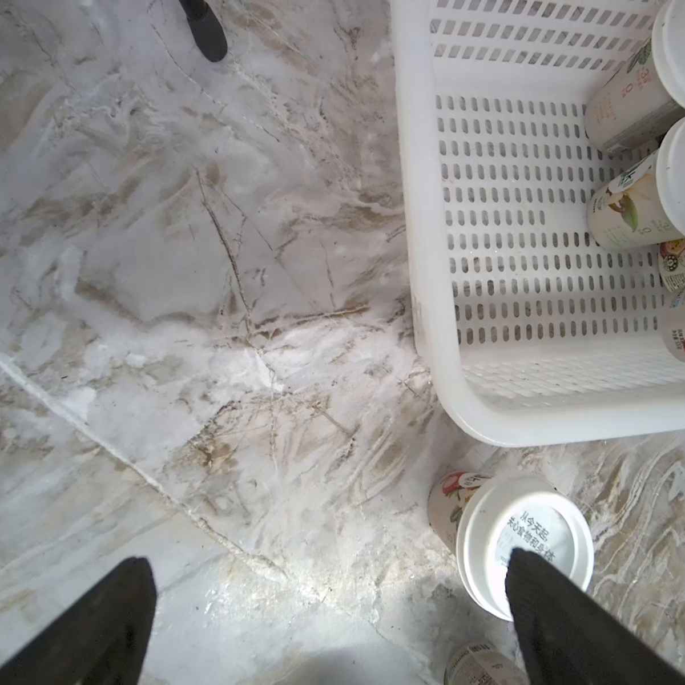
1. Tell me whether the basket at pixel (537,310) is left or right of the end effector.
Right
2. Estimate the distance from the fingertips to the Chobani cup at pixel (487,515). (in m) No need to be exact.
0.13 m
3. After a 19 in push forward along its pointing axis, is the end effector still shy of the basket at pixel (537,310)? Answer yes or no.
No
